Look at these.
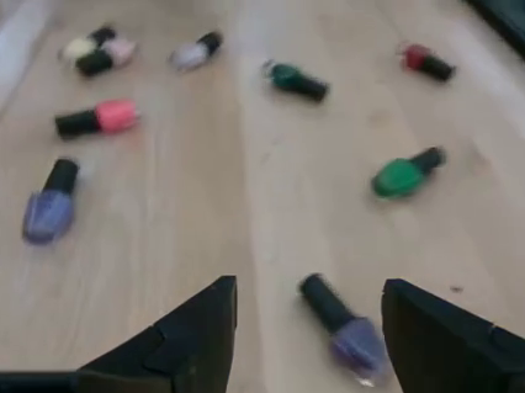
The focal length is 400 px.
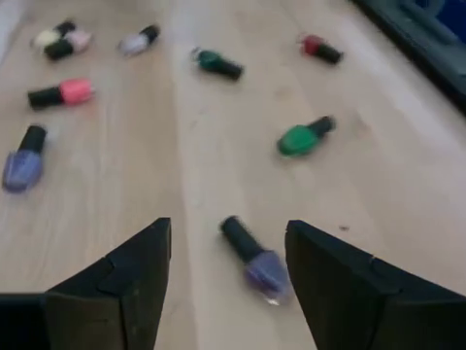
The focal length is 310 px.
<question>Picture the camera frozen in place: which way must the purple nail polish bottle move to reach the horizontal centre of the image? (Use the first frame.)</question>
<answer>right</answer>
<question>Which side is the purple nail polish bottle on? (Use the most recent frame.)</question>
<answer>left</answer>
